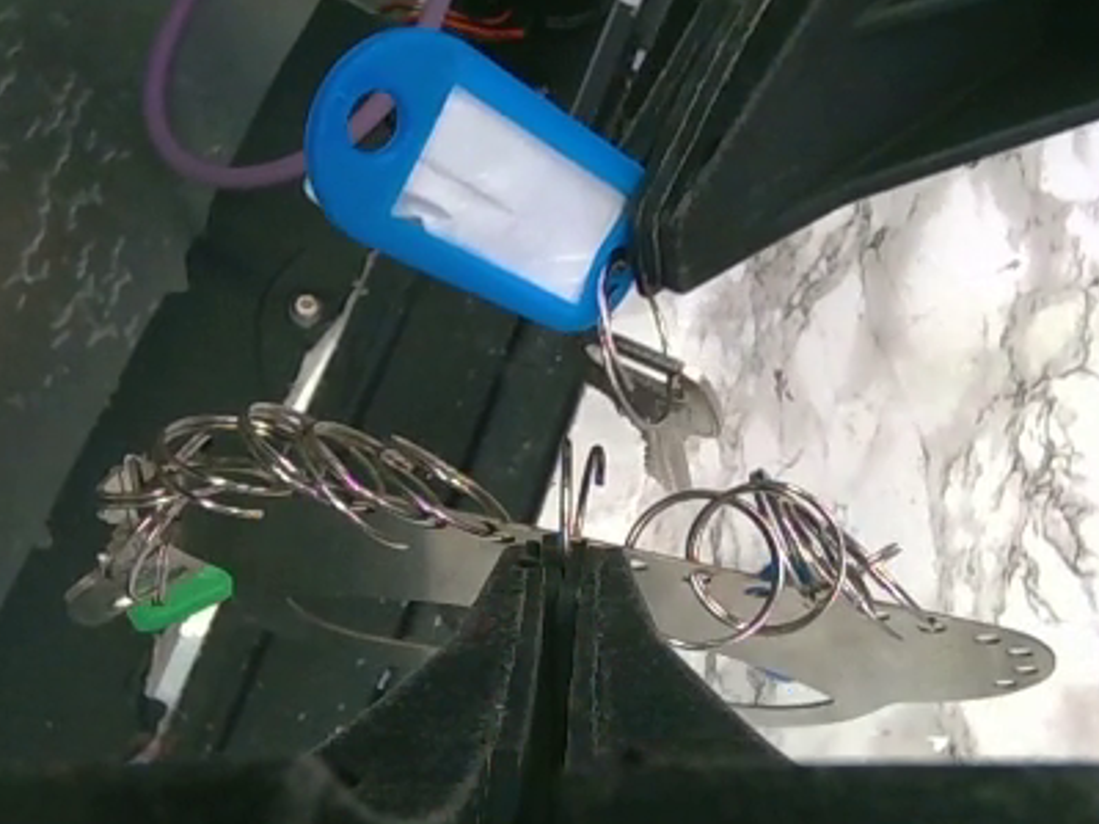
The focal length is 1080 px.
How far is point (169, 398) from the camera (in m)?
0.38
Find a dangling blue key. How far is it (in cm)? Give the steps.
Pixel: (486, 191)
Edges: (432, 277), (523, 85)
Apparent size = sqrt((523 - 432)**2 + (277 - 85)**2) = 212 px
Real size ~ 2.2 cm
Depth = focal length * real size / apparent size = 1080 * 2.2 / 212 = 11.2 cm
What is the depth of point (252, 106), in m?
0.42
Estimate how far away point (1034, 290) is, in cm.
49.3
